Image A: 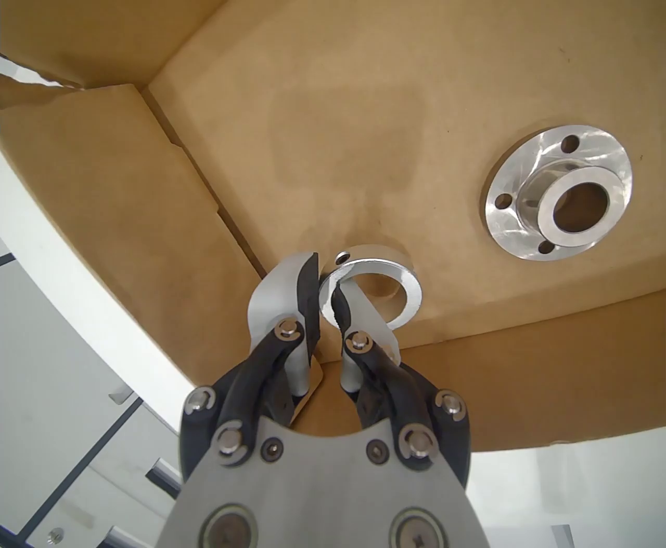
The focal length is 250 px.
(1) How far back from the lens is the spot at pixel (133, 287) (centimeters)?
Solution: 10.8
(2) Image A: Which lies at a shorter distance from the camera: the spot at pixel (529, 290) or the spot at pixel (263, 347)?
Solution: spot at pixel (263, 347)
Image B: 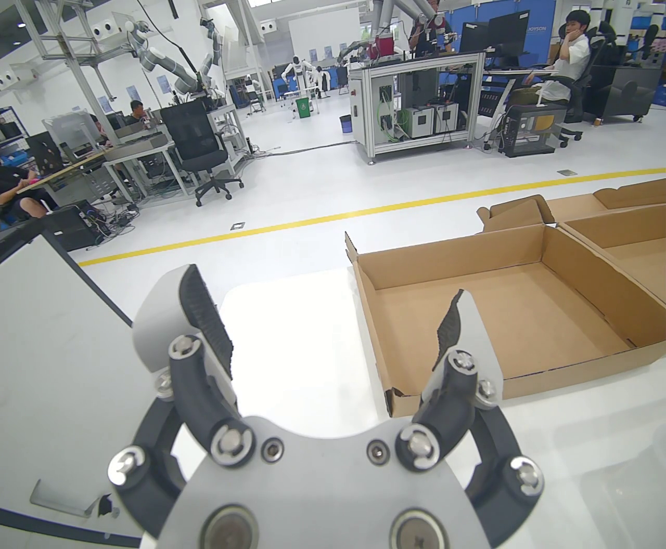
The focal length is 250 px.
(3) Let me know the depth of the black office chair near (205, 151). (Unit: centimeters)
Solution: 278.1
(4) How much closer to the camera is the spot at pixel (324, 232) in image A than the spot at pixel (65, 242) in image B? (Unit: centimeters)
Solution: 243.7
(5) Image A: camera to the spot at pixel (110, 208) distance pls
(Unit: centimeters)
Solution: 10.5
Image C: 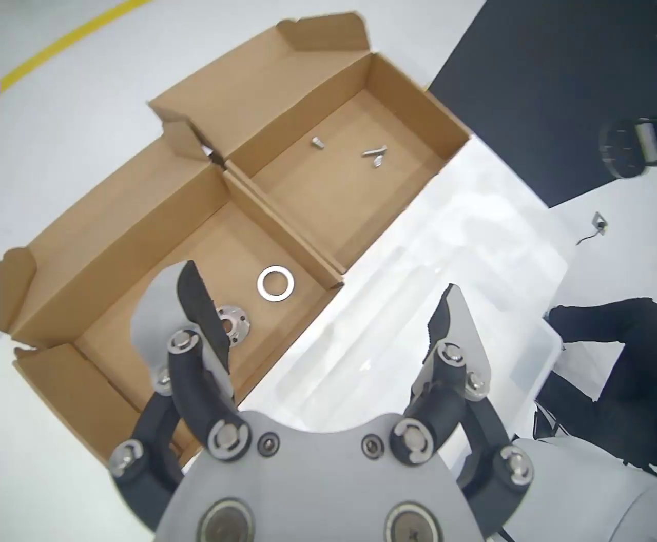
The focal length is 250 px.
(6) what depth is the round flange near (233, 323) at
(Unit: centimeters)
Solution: 33.1
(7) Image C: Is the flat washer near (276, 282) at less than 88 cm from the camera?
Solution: yes
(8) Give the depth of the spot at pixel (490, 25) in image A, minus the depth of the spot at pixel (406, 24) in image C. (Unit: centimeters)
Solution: -142.0
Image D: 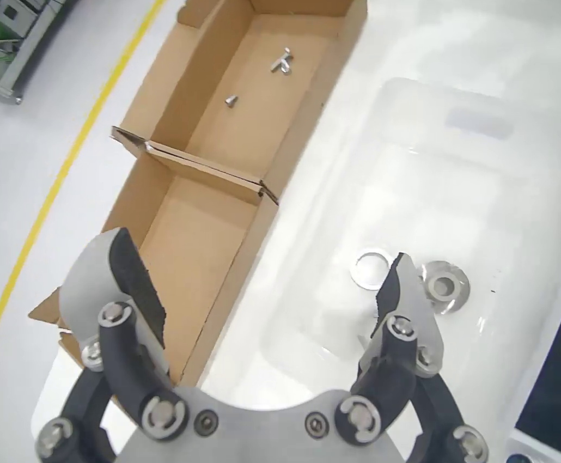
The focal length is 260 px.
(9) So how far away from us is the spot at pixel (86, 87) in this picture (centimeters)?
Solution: 175.7
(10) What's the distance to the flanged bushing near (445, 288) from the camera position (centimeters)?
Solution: 27.2
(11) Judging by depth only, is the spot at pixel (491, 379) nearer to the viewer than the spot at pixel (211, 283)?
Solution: yes
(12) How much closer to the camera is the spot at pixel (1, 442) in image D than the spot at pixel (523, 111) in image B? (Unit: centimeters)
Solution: 100.1
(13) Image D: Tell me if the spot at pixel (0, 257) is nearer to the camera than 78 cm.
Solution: no
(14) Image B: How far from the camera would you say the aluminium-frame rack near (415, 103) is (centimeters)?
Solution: 286.9
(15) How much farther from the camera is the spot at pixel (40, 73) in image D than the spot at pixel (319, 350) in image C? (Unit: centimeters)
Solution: 166.1
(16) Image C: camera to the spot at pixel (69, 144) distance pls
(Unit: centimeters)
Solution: 100.0
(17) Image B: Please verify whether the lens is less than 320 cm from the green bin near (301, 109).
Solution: no
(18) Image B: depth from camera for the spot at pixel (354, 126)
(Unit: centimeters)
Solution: 314.7
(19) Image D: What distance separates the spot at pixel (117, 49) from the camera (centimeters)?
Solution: 175.8
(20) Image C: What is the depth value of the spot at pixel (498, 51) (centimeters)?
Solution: 74.0
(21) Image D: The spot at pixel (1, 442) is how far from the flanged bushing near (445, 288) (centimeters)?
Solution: 251.6
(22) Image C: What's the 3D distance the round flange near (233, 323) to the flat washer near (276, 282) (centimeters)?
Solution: 8.1
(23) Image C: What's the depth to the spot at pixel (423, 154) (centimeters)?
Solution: 43.5
